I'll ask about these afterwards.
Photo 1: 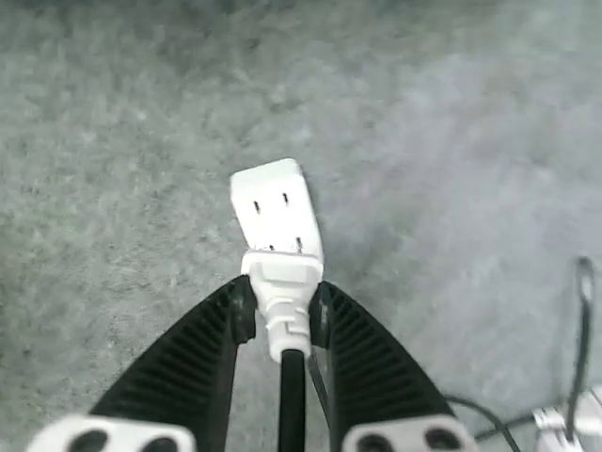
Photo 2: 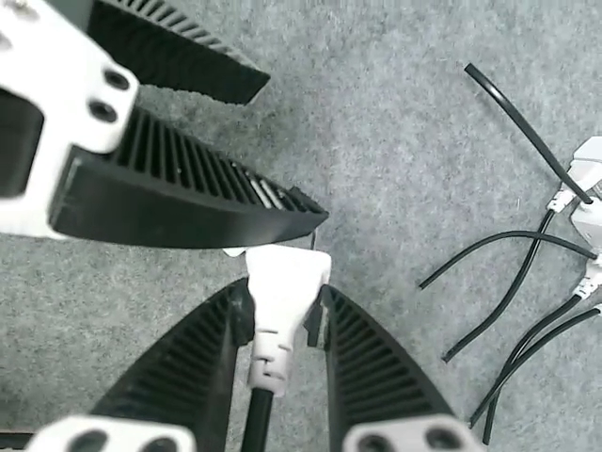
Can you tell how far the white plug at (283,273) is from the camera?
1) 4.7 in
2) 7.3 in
1
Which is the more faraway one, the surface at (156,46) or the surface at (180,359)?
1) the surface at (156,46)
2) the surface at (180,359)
1
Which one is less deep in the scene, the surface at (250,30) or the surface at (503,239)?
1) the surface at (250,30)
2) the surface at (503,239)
1
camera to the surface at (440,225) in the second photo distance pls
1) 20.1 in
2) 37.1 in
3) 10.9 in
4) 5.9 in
3
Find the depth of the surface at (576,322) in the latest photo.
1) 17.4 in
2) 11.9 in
2
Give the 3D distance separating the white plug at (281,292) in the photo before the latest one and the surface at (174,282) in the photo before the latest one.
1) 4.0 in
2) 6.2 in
1
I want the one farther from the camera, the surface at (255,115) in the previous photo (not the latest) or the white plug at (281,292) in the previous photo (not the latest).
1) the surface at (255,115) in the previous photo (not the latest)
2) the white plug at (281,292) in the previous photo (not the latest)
1
